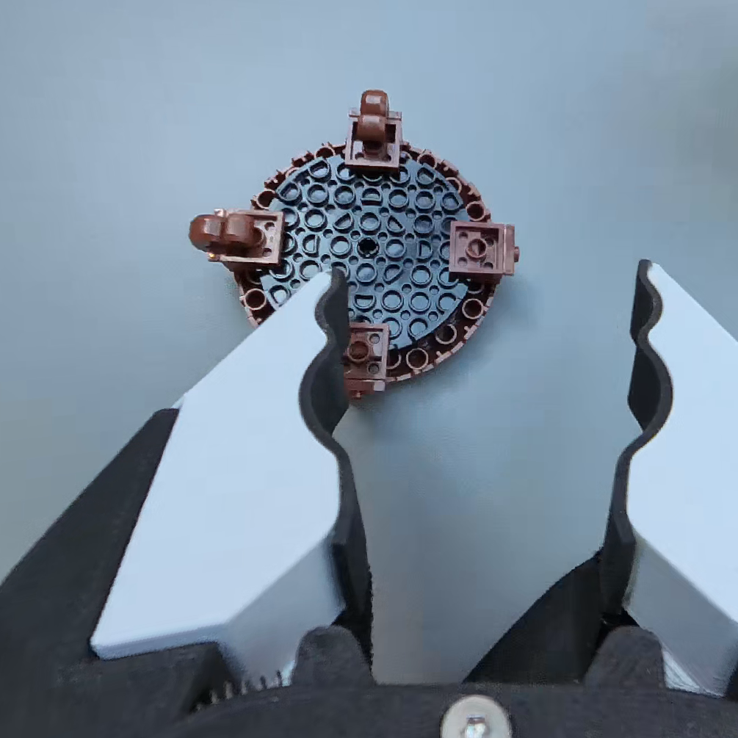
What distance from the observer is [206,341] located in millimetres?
196

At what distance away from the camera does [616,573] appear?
71 millimetres

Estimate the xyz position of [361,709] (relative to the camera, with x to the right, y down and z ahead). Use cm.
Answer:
(0.0, 2.9, 5.6)

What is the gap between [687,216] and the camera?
0.185 m

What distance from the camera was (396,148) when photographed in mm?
177

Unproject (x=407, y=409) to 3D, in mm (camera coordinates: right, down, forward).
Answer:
(14, 12, 185)

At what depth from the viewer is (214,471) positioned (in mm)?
88

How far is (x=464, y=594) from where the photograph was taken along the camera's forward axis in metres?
0.175

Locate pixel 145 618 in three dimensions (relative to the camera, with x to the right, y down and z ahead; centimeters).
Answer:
(-2.2, 2.6, 7.2)

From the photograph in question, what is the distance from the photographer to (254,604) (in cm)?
7.0

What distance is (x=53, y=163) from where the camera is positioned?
0.211 metres

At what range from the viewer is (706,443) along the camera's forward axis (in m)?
0.076
